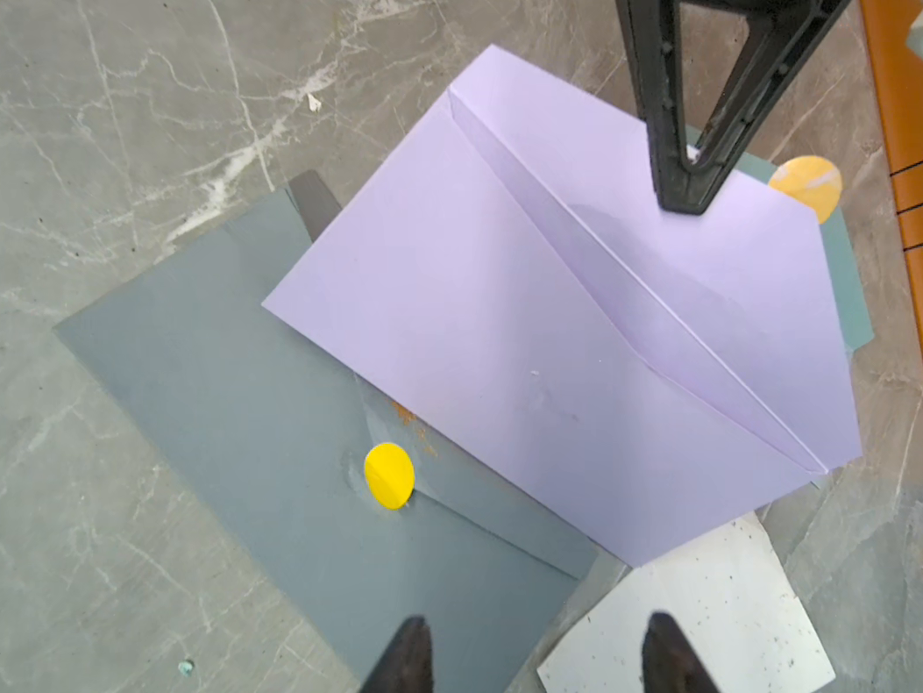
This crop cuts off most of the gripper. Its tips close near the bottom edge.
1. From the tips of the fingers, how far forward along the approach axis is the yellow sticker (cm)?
13.3 centimetres
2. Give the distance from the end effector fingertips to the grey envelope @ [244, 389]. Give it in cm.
18.1 centimetres
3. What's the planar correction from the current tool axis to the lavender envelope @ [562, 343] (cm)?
right by 0.7 centimetres and down by 2.2 centimetres
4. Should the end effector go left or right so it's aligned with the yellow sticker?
left
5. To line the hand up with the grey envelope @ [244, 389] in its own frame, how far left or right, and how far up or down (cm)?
left by 11.8 centimetres and down by 4.2 centimetres
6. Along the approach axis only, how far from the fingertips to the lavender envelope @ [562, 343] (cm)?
13.2 centimetres
